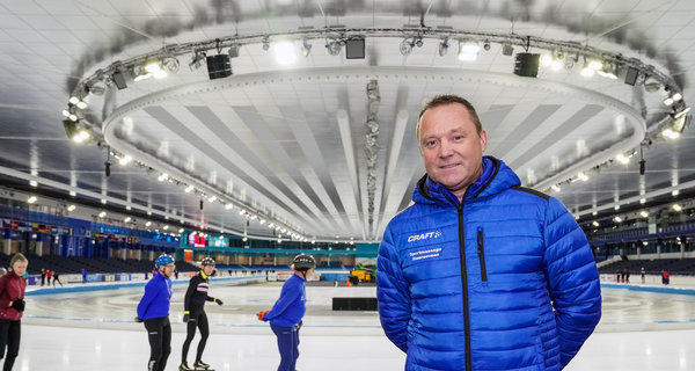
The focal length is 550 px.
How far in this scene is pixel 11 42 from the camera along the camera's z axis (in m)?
10.6

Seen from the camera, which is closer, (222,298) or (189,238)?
(222,298)

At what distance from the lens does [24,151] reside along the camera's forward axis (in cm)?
2069

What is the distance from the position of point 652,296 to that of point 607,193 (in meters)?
7.04

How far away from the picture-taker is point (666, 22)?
9391mm

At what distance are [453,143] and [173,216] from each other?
4726 centimetres

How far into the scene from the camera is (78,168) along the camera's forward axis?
24.5m

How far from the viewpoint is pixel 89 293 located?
27391mm

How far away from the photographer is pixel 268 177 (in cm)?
2497

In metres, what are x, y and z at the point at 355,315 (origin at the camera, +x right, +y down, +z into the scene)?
(0.21, 3.65, 15.48)

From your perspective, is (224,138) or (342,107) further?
(224,138)

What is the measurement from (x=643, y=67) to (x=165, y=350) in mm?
10135

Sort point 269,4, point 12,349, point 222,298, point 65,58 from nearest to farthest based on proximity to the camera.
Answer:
point 12,349
point 269,4
point 65,58
point 222,298

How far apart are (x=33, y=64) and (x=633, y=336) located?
13813 millimetres

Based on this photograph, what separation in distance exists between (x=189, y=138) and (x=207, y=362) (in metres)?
10.9

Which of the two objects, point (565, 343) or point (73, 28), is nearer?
point (565, 343)

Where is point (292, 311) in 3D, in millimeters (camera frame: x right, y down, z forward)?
(-587, 1342, 5895)

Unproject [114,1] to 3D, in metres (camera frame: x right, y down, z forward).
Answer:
(-3.74, -2.94, 8.85)

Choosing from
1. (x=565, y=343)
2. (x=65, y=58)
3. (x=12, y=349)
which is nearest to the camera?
(x=565, y=343)

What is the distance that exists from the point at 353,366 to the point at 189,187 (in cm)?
1903

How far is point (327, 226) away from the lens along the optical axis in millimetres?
50688

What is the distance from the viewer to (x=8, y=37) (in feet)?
34.0

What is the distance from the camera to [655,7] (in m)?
8.84
